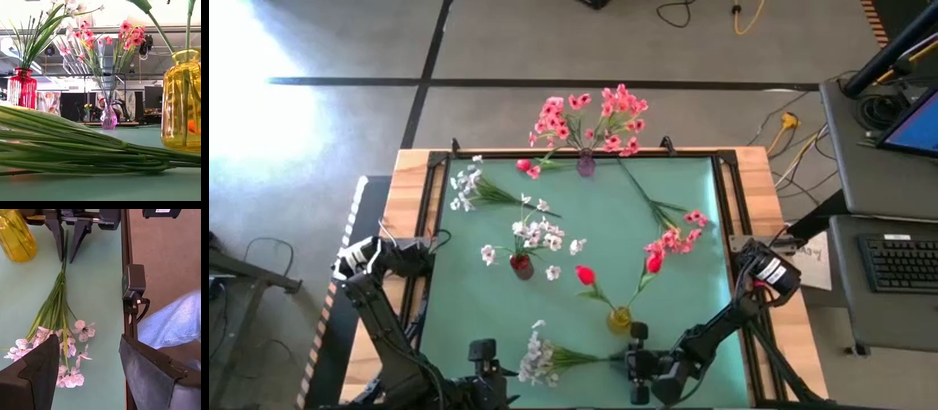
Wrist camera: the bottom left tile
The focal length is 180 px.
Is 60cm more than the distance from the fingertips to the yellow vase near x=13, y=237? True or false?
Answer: true
